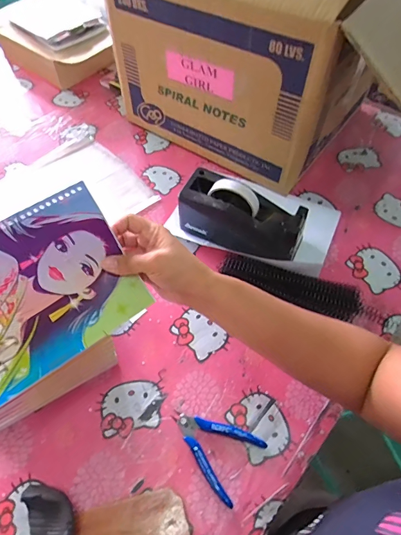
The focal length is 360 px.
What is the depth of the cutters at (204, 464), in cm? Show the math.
Edges: (180, 414), (232, 508)
True span ≈ 13.8 cm
Span in pixels = √((232 − 180)² + (508 − 414)²) = 107 px
Distance from the camera = focal length × true span ÷ span in pixels = 360 × 13.8 ÷ 107 = 46.4 cm
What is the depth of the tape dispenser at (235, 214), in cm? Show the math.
Edges: (178, 195), (299, 242)
True span ≈ 21.2 cm
Span in pixels = √((299 − 178)² + (242 − 195)²) = 130 px
Distance from the camera = focal length × true span ÷ span in pixels = 360 × 21.2 ÷ 130 = 58.7 cm
